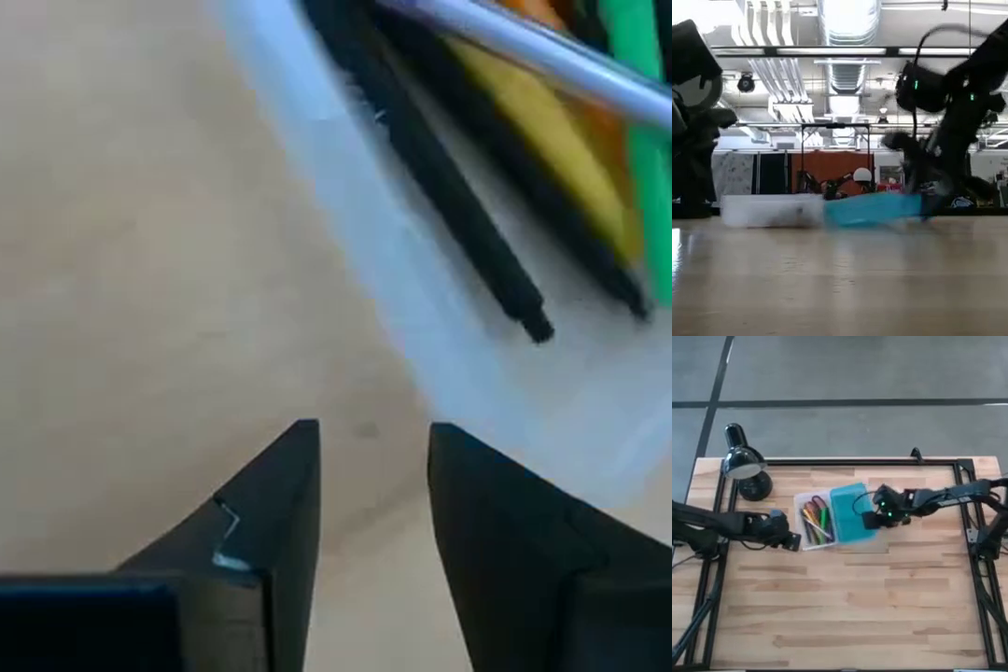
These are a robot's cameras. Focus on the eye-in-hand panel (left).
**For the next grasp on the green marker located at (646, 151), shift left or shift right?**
right

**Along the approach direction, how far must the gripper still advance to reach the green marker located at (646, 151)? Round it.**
3in

